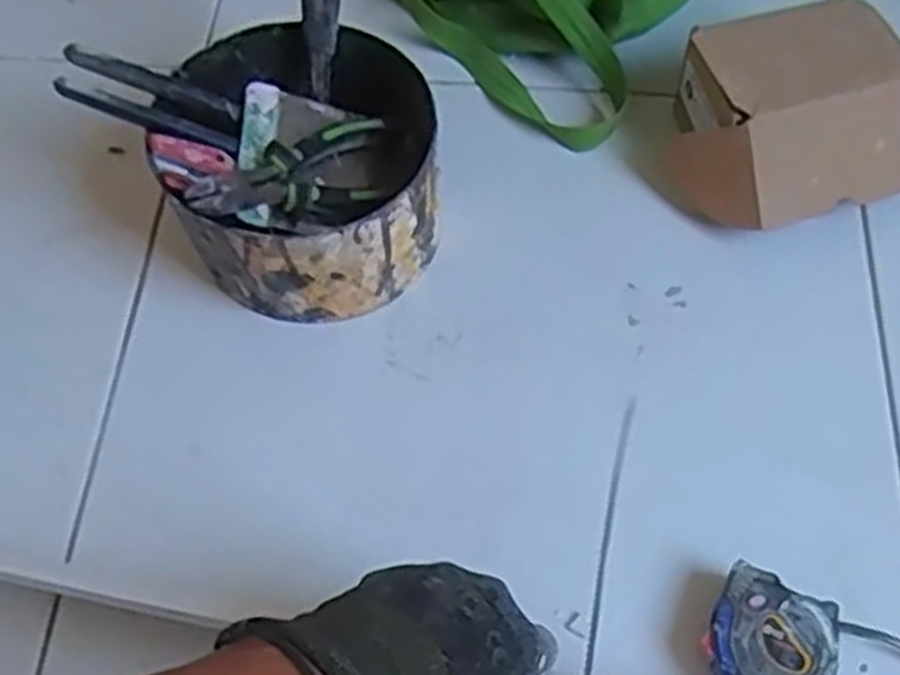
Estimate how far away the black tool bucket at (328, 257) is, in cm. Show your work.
Opposite edges: (295, 23), (295, 323)
Actual size ≈ 19.7 cm
Size in pixels = 323 − 23 = 300 px
Focal length ≈ 970 px
Distance = focal length × actual size / size in pixels = 970 × 19.7 / 300 = 63.7 cm
